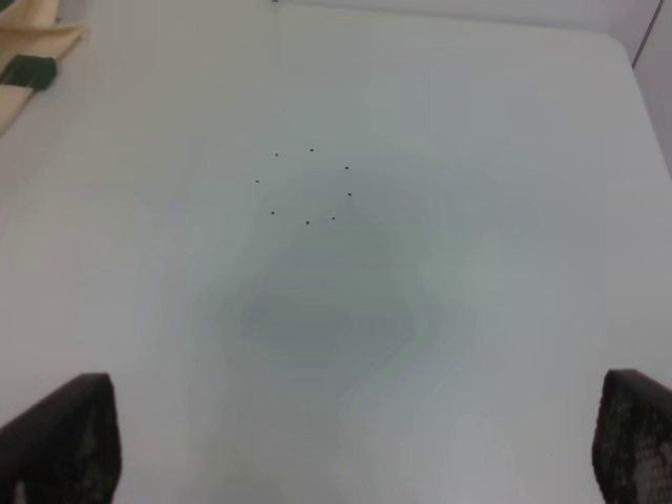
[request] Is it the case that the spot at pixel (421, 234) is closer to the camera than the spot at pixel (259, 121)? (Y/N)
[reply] Y.
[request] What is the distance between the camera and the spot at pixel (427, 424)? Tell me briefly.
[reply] Approximately 37.6 cm.
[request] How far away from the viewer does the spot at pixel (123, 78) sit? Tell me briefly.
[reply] 58.3 cm from the camera.
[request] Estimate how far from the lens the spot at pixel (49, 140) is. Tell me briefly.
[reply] 52.5 cm from the camera.
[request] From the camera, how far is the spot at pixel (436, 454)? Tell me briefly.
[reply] About 36.5 cm from the camera.
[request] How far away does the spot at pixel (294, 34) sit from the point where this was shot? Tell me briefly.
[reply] Roughly 64.1 cm from the viewpoint.
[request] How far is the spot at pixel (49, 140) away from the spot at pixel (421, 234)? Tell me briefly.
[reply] About 31.0 cm apart.
